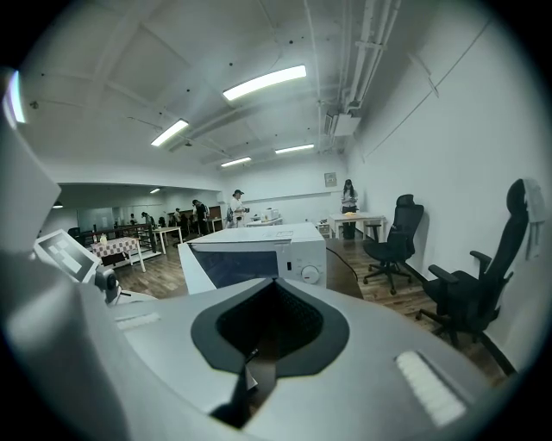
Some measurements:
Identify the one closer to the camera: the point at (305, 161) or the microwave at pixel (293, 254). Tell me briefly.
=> The microwave at pixel (293, 254), by the look of it.
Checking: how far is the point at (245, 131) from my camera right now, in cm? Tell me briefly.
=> Maybe 346 cm.
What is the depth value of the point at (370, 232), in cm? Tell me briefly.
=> Maybe 293 cm.
